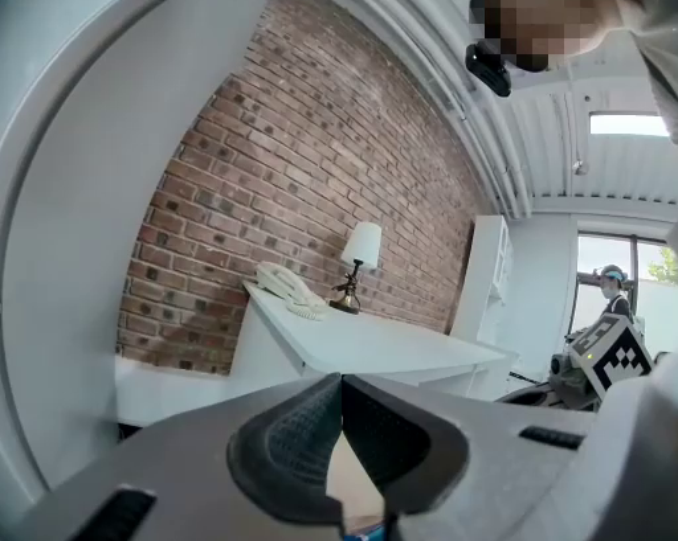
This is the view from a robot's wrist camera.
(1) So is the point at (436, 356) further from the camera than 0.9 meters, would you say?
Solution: no
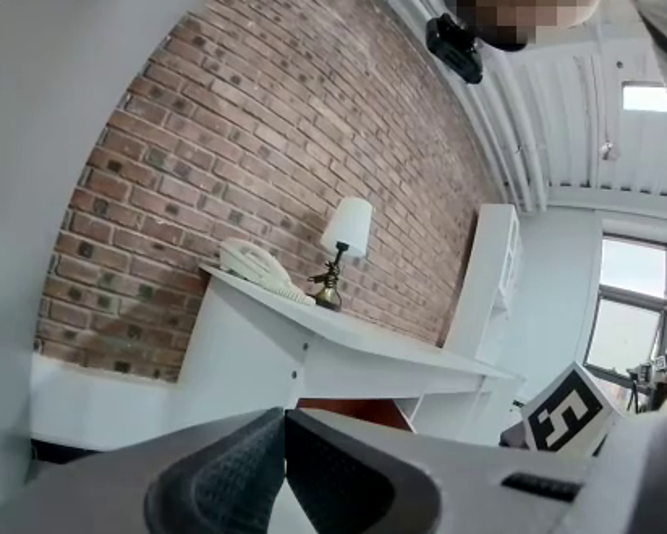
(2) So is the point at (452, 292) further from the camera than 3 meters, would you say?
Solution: no
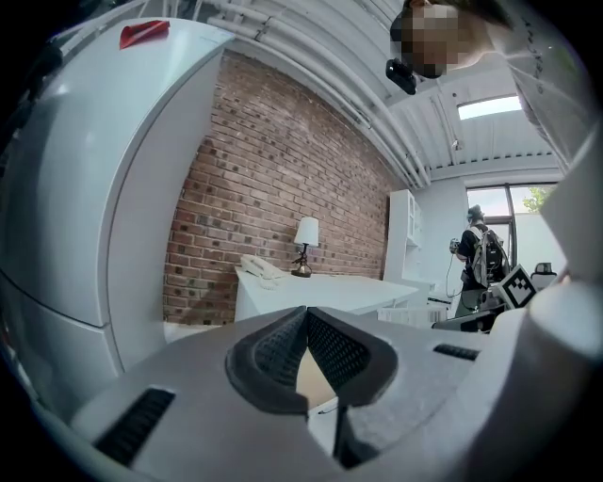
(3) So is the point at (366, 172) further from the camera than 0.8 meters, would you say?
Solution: yes
